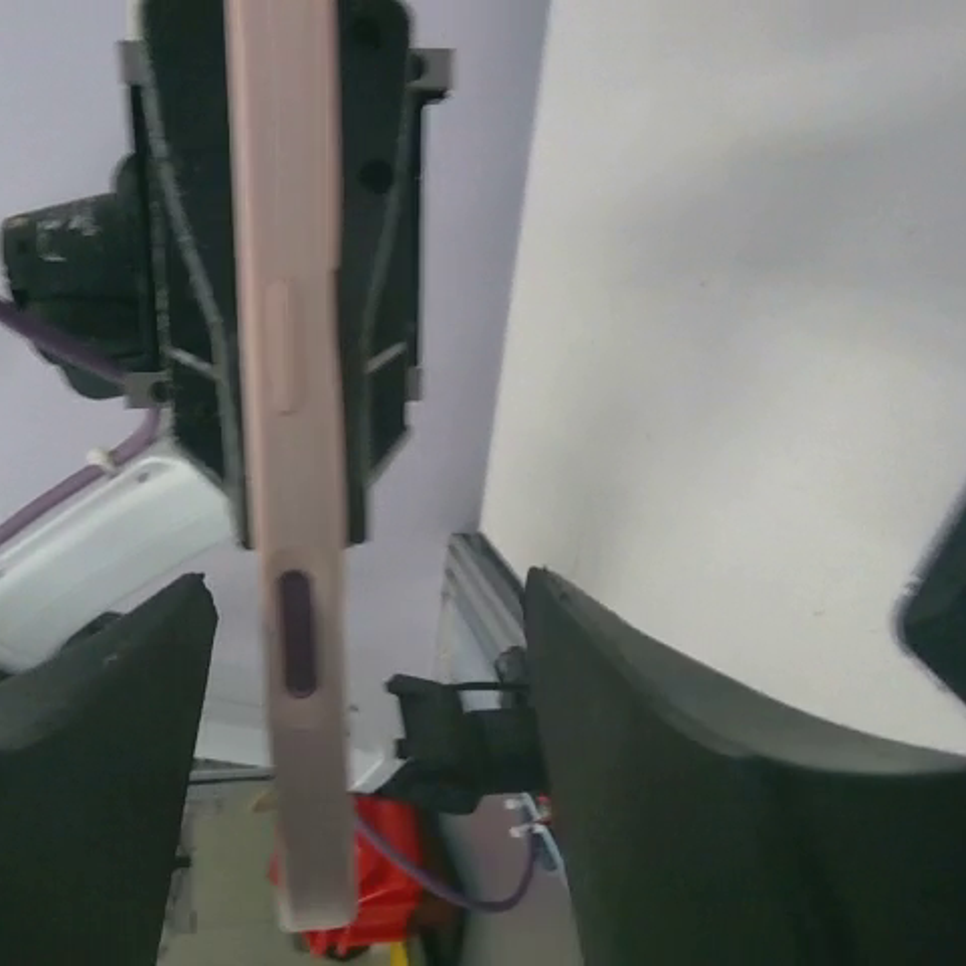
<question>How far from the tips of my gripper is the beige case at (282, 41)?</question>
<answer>0.091 meters</answer>
